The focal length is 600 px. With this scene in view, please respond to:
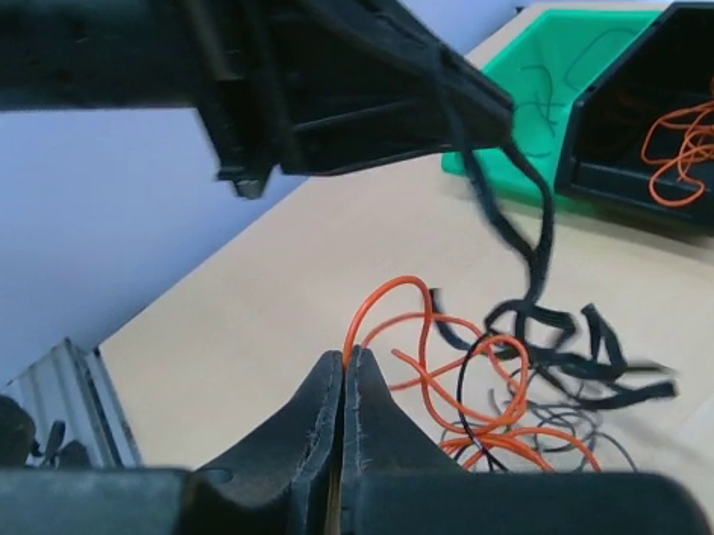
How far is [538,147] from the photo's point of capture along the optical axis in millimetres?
543

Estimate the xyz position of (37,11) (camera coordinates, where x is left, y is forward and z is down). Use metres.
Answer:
(0.106, 0.201, -0.085)

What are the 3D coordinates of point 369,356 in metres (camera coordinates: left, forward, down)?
(-0.003, 0.135, 0.020)

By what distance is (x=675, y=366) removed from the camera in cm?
33.8

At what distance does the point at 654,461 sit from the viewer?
304 mm

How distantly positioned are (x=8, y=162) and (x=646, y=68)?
1.926ft

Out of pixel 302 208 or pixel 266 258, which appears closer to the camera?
pixel 266 258

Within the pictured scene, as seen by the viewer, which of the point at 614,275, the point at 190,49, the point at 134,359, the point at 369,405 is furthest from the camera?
the point at 134,359

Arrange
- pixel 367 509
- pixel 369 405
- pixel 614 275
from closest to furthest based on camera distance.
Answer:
1. pixel 367 509
2. pixel 369 405
3. pixel 614 275

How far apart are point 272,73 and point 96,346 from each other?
60.9cm

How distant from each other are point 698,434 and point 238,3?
0.974ft

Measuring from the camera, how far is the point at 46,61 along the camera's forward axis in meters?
0.211

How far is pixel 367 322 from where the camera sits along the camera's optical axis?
0.484 m

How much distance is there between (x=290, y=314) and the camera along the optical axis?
21.13 inches

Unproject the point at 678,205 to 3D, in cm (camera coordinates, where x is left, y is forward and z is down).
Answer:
(-19.3, 35.5, -3.7)

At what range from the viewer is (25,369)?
679mm

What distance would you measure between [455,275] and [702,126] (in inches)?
8.73

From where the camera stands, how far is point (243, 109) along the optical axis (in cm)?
20.6

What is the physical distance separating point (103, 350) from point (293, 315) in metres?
0.239

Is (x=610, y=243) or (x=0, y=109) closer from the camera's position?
(x=0, y=109)

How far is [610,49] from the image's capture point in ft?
1.718

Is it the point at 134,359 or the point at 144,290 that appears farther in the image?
the point at 144,290

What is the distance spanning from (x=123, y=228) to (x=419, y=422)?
44.1 centimetres
